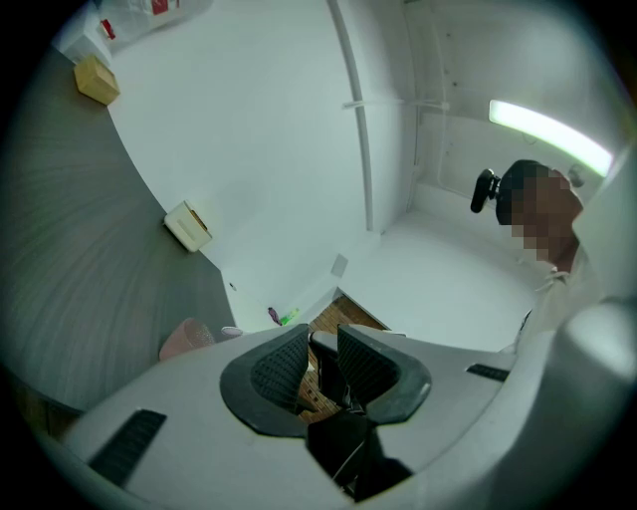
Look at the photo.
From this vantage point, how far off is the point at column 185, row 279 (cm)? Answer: That's 41.6 cm.
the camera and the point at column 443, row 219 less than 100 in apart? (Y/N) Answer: Y
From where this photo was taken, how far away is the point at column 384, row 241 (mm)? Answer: The depth is 1609 mm.
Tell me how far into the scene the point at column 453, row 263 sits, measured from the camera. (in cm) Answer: It's roughly 119.6 cm from the lens.
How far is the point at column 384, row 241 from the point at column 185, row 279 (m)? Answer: 1.706 m or so.
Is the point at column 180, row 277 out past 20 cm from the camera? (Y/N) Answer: Y
